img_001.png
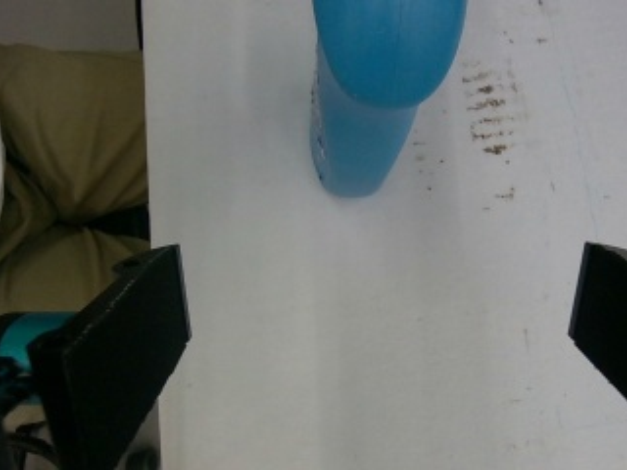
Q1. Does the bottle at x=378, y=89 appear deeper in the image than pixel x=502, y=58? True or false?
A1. false

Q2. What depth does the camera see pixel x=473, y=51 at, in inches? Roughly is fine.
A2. 12 in

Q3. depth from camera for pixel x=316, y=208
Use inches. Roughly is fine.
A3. 11 in

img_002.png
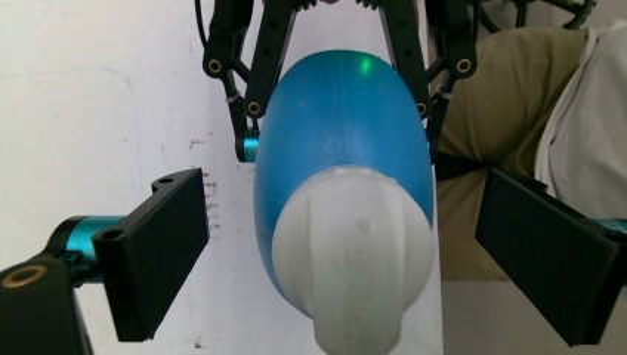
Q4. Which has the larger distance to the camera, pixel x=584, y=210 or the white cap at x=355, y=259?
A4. pixel x=584, y=210

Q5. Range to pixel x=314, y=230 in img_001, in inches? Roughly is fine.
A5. 11 in

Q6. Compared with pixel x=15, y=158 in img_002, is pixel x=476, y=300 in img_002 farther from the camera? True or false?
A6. true

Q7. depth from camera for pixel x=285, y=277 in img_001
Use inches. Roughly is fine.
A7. 11 in

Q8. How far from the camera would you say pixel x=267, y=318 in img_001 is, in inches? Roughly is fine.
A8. 11 in

